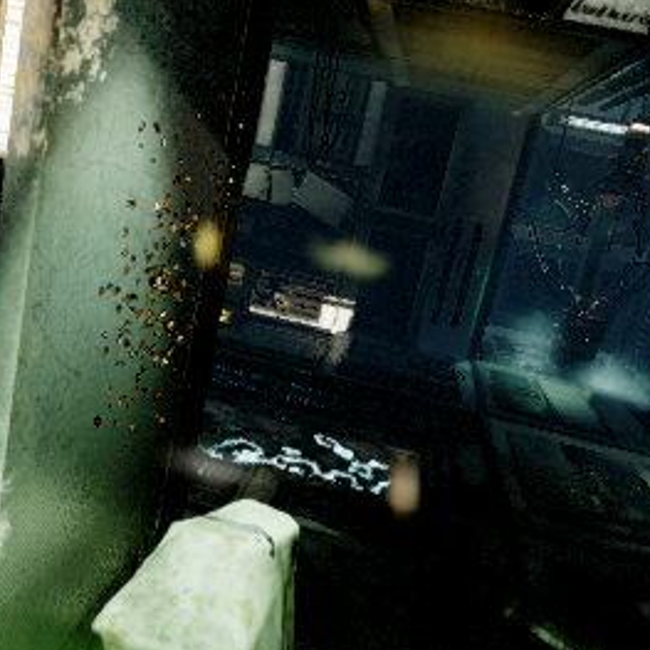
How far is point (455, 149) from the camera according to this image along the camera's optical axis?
43.8 ft

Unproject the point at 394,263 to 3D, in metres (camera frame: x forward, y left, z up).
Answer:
(13.85, -1.18, 1.07)

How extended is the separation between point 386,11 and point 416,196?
634 cm

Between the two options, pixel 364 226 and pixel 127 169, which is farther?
pixel 364 226

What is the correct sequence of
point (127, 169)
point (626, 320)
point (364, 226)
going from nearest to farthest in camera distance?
point (127, 169) < point (364, 226) < point (626, 320)

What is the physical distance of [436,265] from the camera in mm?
13986

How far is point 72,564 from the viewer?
2.55m

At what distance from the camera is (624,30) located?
6254 mm

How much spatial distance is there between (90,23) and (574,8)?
521cm

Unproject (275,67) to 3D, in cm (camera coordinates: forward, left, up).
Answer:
(1370, 87, 441)

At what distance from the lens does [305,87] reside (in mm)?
13718

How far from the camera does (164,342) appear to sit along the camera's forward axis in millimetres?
3012

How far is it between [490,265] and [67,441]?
1222cm

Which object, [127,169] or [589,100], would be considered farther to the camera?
[589,100]

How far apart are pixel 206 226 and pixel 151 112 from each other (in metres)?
0.92

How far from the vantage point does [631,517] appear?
8.15 meters

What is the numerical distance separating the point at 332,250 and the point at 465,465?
20.3 feet

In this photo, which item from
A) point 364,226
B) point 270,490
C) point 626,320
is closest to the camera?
point 270,490

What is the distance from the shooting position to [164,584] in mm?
2320

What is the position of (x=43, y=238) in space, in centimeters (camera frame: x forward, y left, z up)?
(183, 66, 20)

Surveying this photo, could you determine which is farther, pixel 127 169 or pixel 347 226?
pixel 347 226

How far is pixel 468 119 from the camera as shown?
43.4 feet

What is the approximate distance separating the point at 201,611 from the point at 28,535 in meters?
0.54
